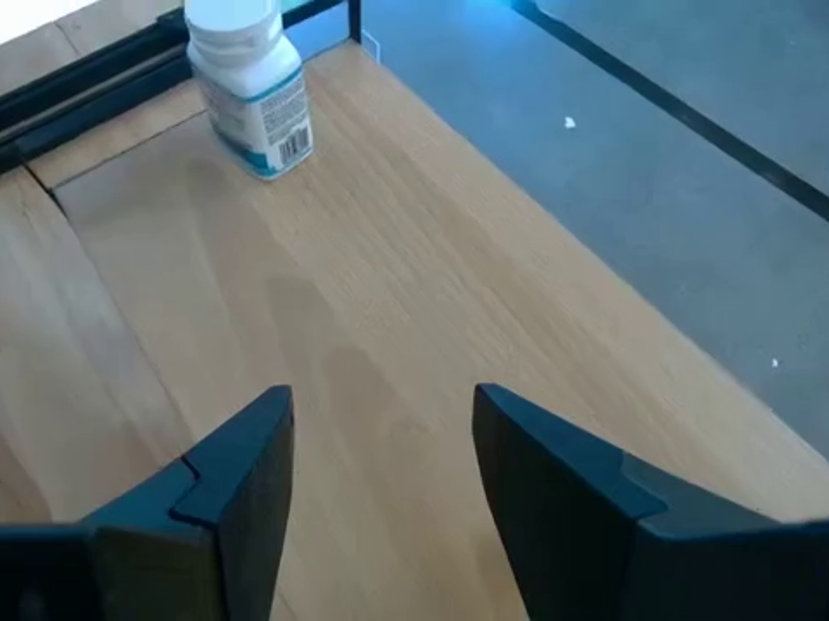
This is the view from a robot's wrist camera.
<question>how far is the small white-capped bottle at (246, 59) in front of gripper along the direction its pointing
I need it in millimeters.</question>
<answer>170 mm</answer>
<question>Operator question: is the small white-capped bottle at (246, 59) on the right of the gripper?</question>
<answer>no</answer>
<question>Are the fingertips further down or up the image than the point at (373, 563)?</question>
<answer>up</answer>
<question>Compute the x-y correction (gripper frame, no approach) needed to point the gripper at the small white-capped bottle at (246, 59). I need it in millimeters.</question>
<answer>51 mm to the left and 73 mm up</answer>
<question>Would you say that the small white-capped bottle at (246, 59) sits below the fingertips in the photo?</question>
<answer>no</answer>
